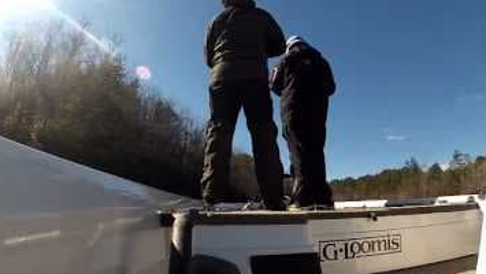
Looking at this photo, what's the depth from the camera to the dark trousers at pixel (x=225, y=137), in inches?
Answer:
96.7
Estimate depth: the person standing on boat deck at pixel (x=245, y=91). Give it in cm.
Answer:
250.8
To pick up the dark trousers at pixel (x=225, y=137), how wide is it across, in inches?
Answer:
21.2
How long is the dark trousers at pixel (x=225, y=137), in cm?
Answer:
93.3
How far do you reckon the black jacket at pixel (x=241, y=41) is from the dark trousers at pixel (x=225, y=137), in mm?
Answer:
795
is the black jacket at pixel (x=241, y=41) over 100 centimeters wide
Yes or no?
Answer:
No.
